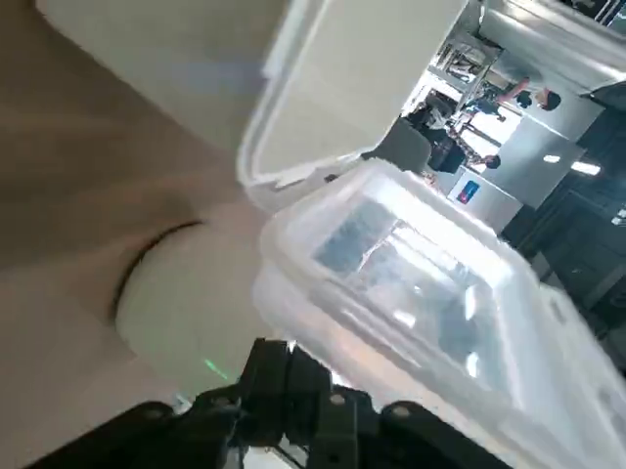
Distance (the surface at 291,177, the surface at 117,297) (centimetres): 22.8
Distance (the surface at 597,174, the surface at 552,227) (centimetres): 93.7
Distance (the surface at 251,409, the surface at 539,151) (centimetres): 658.7
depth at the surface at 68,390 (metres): 0.335
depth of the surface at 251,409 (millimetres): 107
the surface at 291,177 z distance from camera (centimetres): 16.5
